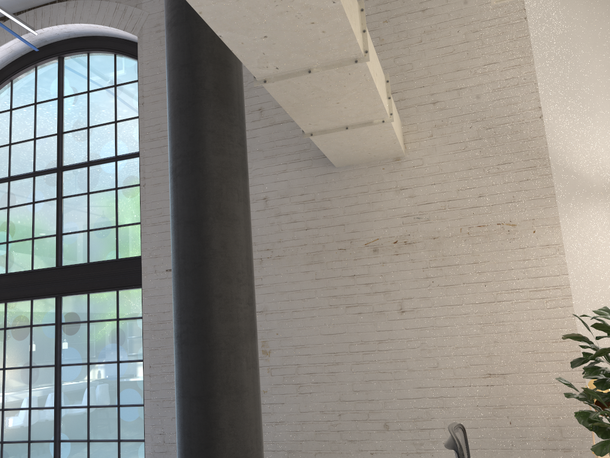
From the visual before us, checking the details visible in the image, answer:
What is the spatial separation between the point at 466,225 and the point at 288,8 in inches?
97.7

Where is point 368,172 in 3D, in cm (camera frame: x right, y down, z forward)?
(54, -54, 446)

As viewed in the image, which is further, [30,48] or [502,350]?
[30,48]

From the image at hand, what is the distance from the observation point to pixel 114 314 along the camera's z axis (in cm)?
538

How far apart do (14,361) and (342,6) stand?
17.2 feet

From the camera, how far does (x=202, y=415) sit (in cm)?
306

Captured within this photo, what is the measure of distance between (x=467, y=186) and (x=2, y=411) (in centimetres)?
522

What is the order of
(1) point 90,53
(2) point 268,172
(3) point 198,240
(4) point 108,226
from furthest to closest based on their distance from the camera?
(1) point 90,53
(4) point 108,226
(2) point 268,172
(3) point 198,240

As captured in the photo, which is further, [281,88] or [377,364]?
[377,364]

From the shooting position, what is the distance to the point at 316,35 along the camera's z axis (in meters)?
2.48

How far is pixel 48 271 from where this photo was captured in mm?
5627

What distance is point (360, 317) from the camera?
14.1 feet

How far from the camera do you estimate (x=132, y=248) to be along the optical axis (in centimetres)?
542

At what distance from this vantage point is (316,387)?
4.32m

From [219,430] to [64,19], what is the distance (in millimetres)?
4879

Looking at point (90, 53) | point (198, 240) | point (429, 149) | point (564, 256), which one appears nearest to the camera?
point (198, 240)

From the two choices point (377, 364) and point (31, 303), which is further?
point (31, 303)

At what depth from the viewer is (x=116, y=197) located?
5.56 m

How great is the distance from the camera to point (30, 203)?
19.4 ft

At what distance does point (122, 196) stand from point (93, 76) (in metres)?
1.49

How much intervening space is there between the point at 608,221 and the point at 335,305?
2137 millimetres

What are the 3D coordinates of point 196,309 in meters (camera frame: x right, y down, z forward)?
(-0.65, 0.43, 3.17)

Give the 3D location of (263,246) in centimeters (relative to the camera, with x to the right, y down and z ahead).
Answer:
(-37, 8, 464)
